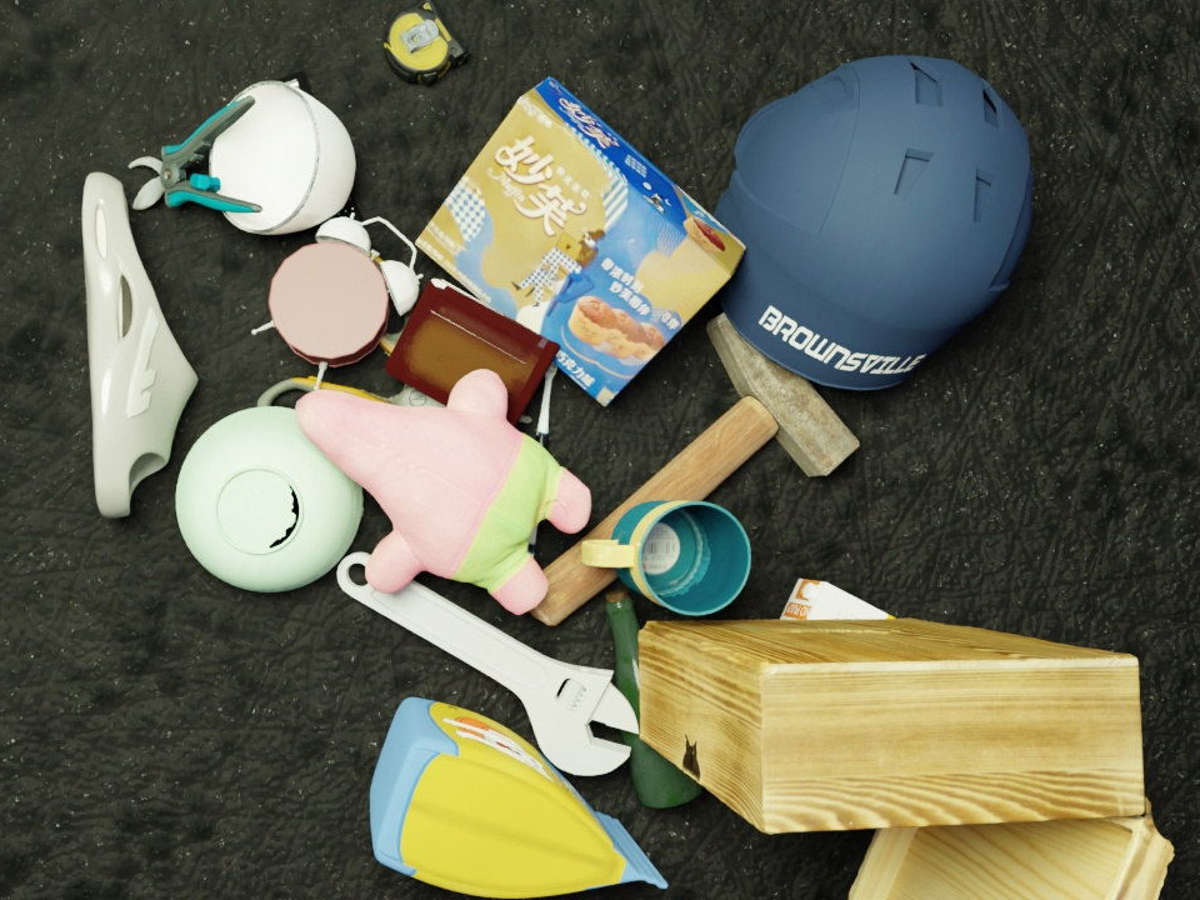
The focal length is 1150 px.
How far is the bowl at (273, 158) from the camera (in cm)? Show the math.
Edge pixels: (280, 80), (280, 235)
True size ≈ 12.2 cm
Size in pixels = 235 - 80 = 155 px
Distance from the camera = focal length * true size / size in pixels = 1150 * 12.2 / 155 = 90.5 cm
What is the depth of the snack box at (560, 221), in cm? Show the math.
Edge pixels: (478, 152), (682, 329)
True size ≈ 21.1 cm
Size in pixels = sqrt((682 - 478)^2 + (329 - 152)^2) = 270 px
Distance from the camera = focal length * true size / size in pixels = 1150 * 21.1 / 270 = 89.9 cm
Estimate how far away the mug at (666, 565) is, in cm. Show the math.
Edge pixels: (582, 560), (751, 560)
True size ≈ 12.9 cm
Size in pixels = 751 - 582 = 169 px
Distance from the camera = focal length * true size / size in pixels = 1150 * 12.9 / 169 = 87.8 cm
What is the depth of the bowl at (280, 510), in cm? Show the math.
Edge pixels: (176, 499), (363, 499)
True size ≈ 14.6 cm
Size in pixels = 363 - 176 = 187 px
Distance from the camera = focal length * true size / size in pixels = 1150 * 14.6 / 187 = 89.8 cm
